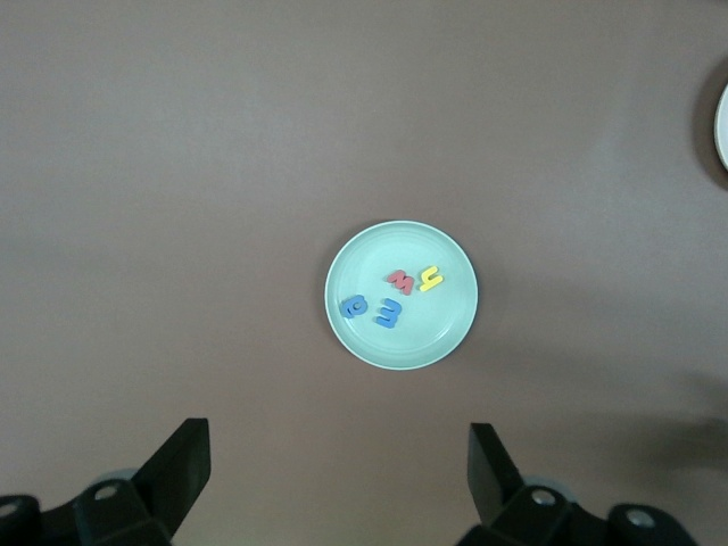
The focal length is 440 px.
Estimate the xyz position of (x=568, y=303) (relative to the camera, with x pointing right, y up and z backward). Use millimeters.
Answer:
(274, -34, -600)

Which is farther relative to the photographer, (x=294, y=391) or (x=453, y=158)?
(x=294, y=391)

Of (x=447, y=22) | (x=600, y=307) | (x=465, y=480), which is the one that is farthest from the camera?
(x=465, y=480)

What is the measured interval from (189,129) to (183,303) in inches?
9.20

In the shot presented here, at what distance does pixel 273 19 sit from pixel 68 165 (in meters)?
0.332

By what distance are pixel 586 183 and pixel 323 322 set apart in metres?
0.395

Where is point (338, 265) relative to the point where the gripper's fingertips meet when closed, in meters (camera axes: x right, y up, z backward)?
(-0.028, 0.078, -0.415)

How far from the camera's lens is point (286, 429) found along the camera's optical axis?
0.640 m

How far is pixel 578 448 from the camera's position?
63.6 centimetres

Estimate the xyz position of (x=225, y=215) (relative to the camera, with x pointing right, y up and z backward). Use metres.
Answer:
(-0.190, 0.084, -0.590)

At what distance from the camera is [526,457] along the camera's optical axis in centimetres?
63.9

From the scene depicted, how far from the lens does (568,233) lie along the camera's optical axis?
0.584 meters

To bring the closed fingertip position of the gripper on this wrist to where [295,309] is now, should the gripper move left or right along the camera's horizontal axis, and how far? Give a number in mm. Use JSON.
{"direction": "left", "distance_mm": 90}

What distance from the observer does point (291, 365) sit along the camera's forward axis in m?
0.623

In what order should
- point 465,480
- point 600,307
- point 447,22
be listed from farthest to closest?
point 465,480 > point 600,307 > point 447,22

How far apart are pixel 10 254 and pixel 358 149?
19.71 inches

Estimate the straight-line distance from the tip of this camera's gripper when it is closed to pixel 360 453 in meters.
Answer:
0.517

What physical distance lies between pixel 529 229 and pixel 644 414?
1.049 feet

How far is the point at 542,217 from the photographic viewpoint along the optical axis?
0.582 metres

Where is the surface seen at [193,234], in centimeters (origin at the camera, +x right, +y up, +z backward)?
(-23.5, 5.8, -59.5)

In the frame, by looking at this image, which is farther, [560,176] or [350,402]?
[350,402]

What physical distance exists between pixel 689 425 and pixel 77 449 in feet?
2.939

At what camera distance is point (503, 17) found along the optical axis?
1.780ft

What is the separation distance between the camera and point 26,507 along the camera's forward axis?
9.7 cm

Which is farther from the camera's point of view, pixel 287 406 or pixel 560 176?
pixel 287 406

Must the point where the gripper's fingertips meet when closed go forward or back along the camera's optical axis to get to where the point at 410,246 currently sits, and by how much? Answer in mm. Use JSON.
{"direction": "forward", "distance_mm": 421}

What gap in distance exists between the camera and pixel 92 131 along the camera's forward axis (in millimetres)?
574
